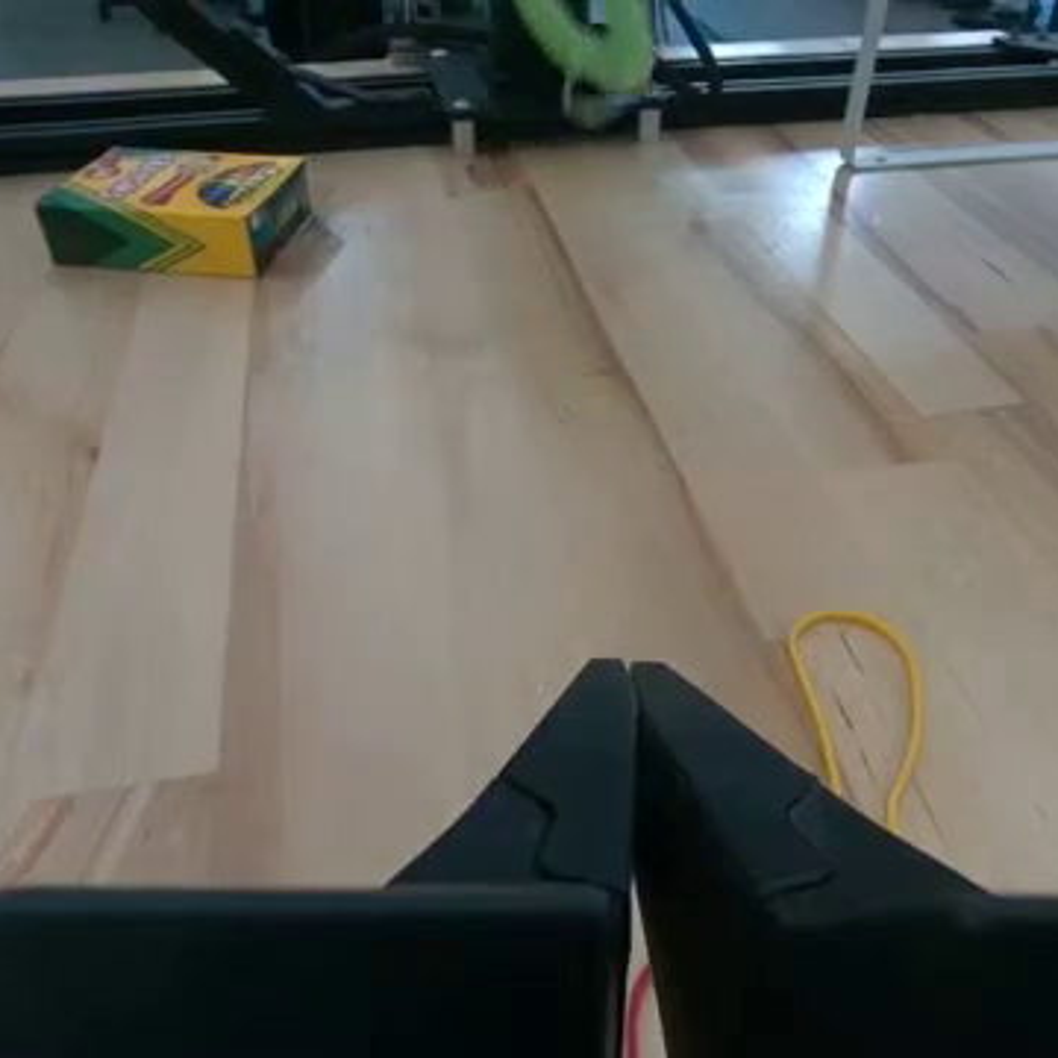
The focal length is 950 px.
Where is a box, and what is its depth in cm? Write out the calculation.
Position in the image: (163, 210)
Edge pixels: (39, 204), (306, 219)
Size in pixels = √((306 − 39)² + (219 − 204)²) = 267 px
Real size ≈ 11.2 cm
Depth = focal length × real size ÷ size in pixels = 950 × 11.2 ÷ 267 = 39.9 cm
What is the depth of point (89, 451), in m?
0.31
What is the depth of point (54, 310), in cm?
38.9
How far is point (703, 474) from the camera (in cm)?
30.6
